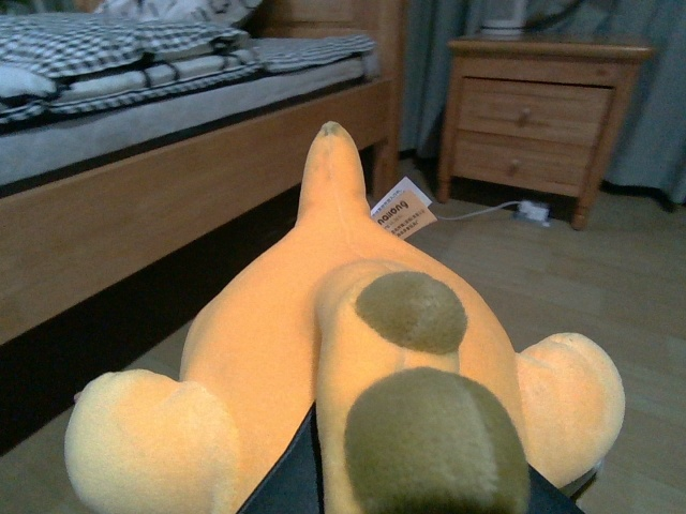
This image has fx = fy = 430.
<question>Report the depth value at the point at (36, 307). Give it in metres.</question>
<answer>0.563</answer>
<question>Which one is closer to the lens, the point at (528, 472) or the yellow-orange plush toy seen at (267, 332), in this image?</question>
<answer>point at (528, 472)</answer>
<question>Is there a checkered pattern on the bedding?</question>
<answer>Yes, the bedding has a dark and white checkered pattern.</answer>
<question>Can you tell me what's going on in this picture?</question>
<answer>A soft yellow-orange plush toy is seen up close in a bedroom, with wooden furniture and a curtain behind it.</answer>
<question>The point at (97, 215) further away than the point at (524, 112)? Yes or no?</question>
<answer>no</answer>
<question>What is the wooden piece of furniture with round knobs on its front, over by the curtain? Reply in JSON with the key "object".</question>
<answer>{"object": "nightstand"}</answer>
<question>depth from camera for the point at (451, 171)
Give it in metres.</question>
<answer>1.499</answer>
